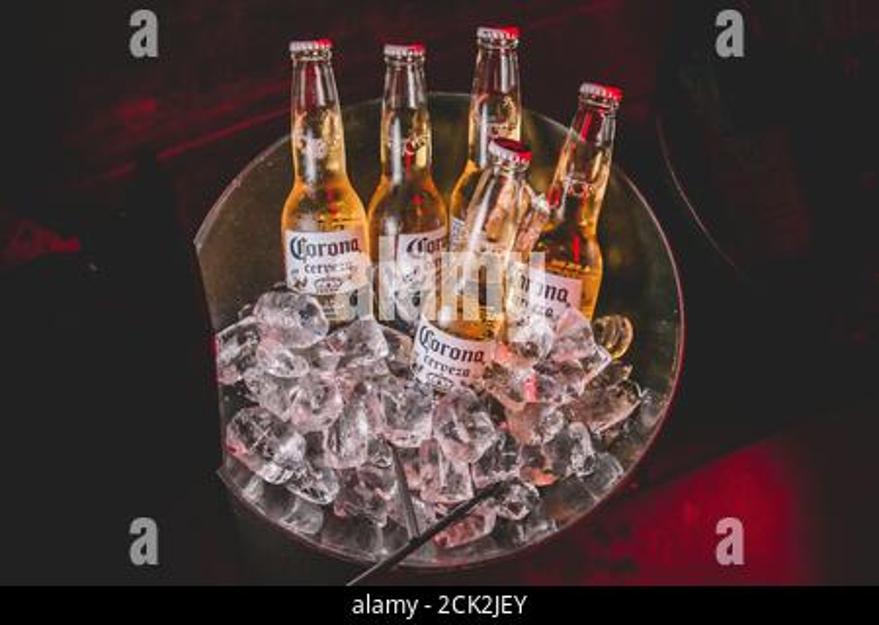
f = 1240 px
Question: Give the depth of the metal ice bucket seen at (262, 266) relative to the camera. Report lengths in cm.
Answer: Around 93.9 cm

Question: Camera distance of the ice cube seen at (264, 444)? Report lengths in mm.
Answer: Around 845 mm

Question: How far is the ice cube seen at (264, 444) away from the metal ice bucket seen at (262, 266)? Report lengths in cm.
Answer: Around 15.7 cm

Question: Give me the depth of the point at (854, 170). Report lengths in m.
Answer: Around 1.084 m

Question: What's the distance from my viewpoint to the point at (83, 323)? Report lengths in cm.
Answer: Around 77.8 cm

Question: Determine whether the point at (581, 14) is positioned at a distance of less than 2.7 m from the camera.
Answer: Yes

